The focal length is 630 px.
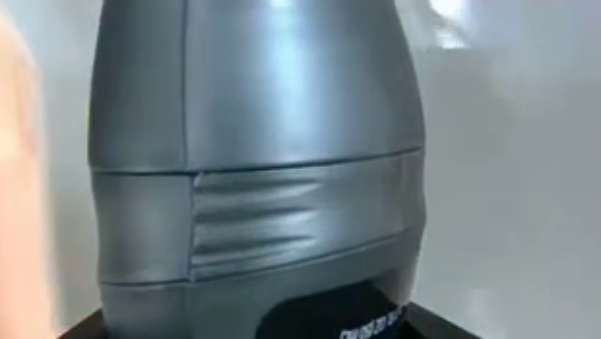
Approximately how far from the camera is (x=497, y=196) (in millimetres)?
170

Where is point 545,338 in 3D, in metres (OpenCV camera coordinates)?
(0.061, 0.043, 0.167)

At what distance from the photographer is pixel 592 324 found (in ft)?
0.54

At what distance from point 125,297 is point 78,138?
0.15m

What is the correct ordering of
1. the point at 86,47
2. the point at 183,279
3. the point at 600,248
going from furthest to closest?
1. the point at 86,47
2. the point at 600,248
3. the point at 183,279

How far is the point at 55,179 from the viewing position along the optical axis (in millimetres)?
212

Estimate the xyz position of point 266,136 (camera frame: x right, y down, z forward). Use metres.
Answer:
(-0.004, -0.004, 0.071)

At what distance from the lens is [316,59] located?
74 millimetres

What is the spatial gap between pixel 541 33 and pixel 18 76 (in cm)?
16.4

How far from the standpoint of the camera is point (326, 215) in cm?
7.4

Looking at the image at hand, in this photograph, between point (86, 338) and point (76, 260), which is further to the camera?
point (76, 260)

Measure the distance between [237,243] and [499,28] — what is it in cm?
11.9

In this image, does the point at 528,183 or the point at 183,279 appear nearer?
the point at 183,279

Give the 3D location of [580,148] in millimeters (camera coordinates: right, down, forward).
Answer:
(66, -5, 164)

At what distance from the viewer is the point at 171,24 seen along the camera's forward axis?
7.2cm

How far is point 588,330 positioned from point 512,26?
0.08 metres

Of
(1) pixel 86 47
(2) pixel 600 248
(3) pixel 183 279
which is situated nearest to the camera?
(3) pixel 183 279

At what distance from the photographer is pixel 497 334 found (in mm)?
171

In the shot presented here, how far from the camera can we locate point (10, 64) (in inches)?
8.49

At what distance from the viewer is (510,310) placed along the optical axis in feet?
0.56

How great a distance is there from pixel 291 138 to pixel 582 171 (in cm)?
11.4
